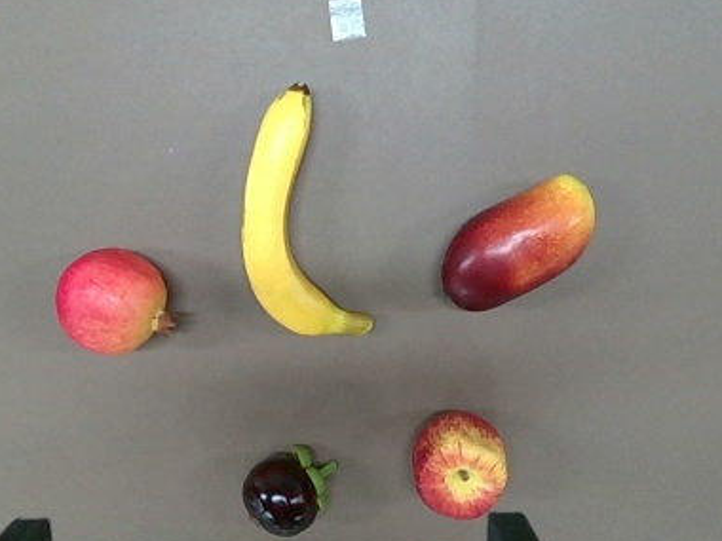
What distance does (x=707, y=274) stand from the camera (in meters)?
0.562

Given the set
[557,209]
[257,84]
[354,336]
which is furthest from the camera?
[354,336]

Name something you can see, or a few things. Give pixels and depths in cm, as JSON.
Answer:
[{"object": "small pale tag", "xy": [350, 18], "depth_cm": 52.9}]

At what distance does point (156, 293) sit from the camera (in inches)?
20.78

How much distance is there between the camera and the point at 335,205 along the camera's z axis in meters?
0.556

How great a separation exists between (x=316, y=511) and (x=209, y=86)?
32.9cm

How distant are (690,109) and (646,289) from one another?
0.443 feet

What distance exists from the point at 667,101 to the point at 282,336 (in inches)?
13.16

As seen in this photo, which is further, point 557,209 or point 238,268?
point 238,268

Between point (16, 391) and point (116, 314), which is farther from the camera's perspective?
point (16, 391)

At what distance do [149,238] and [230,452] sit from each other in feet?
0.610

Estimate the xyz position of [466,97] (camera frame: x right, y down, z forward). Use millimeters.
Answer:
(76, -126, 539)

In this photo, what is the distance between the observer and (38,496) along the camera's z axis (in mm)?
607

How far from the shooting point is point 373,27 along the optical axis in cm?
53.0

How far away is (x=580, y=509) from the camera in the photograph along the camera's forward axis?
0.602 meters

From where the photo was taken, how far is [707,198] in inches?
21.69

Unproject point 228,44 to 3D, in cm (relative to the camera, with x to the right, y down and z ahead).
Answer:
(-9.7, -16.6, 53.3)

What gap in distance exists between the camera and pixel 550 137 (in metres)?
0.544
